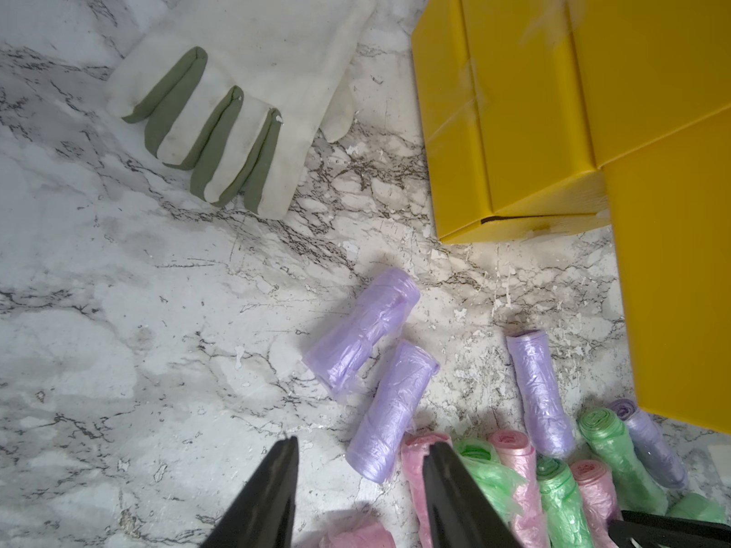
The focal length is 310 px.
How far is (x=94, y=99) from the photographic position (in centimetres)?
21.8

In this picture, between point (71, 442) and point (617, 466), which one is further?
point (617, 466)

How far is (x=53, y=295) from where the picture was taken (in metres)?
0.195

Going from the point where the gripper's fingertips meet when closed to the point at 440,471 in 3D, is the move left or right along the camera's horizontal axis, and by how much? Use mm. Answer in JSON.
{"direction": "right", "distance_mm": 20}

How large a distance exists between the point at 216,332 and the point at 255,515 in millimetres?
181

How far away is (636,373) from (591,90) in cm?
14.1

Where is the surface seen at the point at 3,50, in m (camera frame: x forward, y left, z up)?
(0.204, 0.243, 0.141)

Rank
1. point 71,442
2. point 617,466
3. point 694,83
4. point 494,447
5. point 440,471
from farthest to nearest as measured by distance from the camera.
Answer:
point 617,466 > point 494,447 > point 71,442 > point 694,83 > point 440,471

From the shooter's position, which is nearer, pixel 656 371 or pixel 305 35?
pixel 656 371

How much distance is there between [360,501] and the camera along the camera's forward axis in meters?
0.244

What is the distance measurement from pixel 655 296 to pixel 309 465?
238mm

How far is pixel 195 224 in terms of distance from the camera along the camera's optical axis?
9.04 inches

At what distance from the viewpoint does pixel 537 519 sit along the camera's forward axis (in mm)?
262

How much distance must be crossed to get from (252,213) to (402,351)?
160 mm

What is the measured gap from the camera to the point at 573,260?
360 millimetres

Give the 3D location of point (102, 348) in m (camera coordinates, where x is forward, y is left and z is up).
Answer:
(0.200, 0.176, -0.047)

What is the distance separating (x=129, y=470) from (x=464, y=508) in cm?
23.3

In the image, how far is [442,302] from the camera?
0.294m

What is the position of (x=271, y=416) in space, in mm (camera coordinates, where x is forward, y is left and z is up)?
(230, 72, -101)

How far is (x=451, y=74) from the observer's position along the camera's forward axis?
0.859 ft

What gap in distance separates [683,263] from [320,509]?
264 mm

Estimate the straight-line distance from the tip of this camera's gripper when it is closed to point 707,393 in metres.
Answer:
0.152

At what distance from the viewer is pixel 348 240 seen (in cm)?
27.0

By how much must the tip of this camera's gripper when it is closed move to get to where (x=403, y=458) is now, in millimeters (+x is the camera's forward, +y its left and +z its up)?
(152, -33, -87)

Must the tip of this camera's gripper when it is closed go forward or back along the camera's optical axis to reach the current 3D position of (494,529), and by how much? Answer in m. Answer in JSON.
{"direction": "back", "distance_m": 0.036}

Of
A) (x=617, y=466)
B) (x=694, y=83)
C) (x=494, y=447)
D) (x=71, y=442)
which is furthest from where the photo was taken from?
(x=617, y=466)

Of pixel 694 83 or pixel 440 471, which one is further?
pixel 694 83
